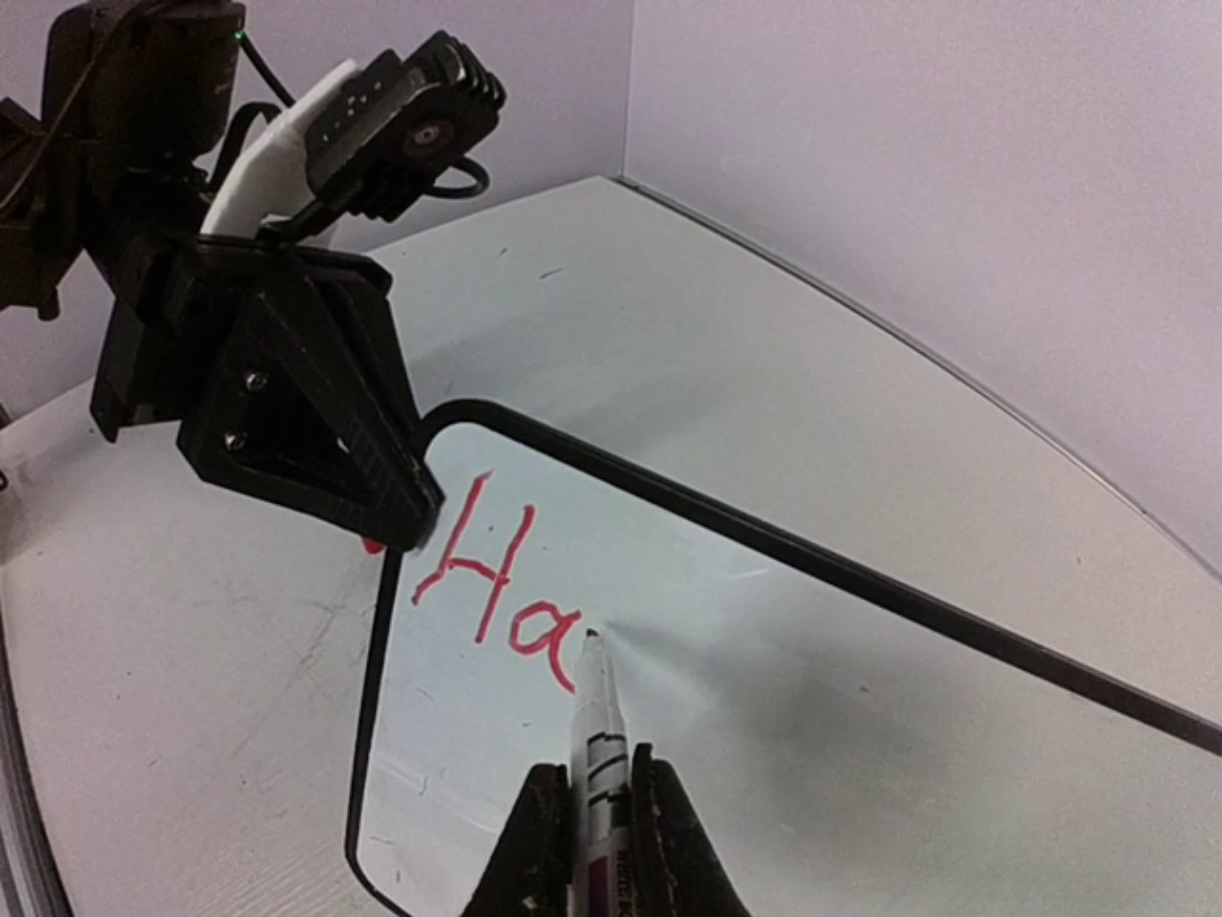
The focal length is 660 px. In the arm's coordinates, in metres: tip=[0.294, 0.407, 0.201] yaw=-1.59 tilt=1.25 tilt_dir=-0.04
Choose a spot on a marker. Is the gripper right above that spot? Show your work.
Marker: pixel (594, 690)
Going straight down, the gripper lands at: (582, 915)
Offset right in the image ≈ -0.001 m
Offset up in the image ≈ 0.024 m
Image right, in the arm's axes = (cos(yaw), sin(yaw)) = (cos(-1.59), sin(-1.59)) = (-0.019, -1.000)
Image up, in the arm's axes = (-sin(yaw), cos(yaw)) = (1.000, -0.019)
Move = offset right × image right + offset up × image up = -0.001 × (-0.019, -1.000) + 0.024 × (1.000, -0.019) = (0.024, 0.001) m
Target = tip + move = (0.294, 0.407) + (0.024, 0.001) = (0.318, 0.408) m
Distance to move = √(0.024² + 0.001²) = 0.024 m
Lined up (within 0.02 m)? 0.024 ≥ 0.02, so no
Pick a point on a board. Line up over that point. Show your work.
Board: pixel (860, 726)
Going straight down, the gripper lands at: (582, 915)
Offset right in the image ≈ 0.057 m
Offset up in the image ≈ 0.019 m
Image right, in the arm's axes = (cos(yaw), sin(yaw)) = (cos(-1.59), sin(-1.59)) = (-0.019, -1.000)
Image up, in the arm's axes = (-sin(yaw), cos(yaw)) = (1.000, -0.019)
Move = offset right × image right + offset up × image up = 0.057 × (-0.019, -1.000) + 0.019 × (1.000, -0.019) = (0.018, -0.057) m
Target = tip + move = (0.294, 0.407) + (0.018, -0.057) = (0.312, 0.350) m
Distance to move = √(0.018² + (-0.057)²) = 0.060 m
Already lined up (within 0.02 m)? 0.060 ≥ 0.02, so no
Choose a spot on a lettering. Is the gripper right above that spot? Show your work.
Lettering: pixel (493, 583)
Going straight down, the gripper lands at: (582, 915)
Offset right in the image ≈ -0.026 m
Offset up in the image ≈ 0.065 m
Image right, in the arm's axes = (cos(yaw), sin(yaw)) = (cos(-1.59), sin(-1.59)) = (-0.019, -1.000)
Image up, in the arm's axes = (-sin(yaw), cos(yaw)) = (1.000, -0.019)
Move = offset right × image right + offset up × image up = -0.026 × (-0.019, -1.000) + 0.065 × (1.000, -0.019) = (0.065, 0.025) m
Target = tip + move = (0.294, 0.407) + (0.065, 0.025) = (0.359, 0.432) m
Distance to move = √(0.065² + 0.025²) = 0.070 m
Lined up (within 0.02 m)? 0.070 ≥ 0.02, so no
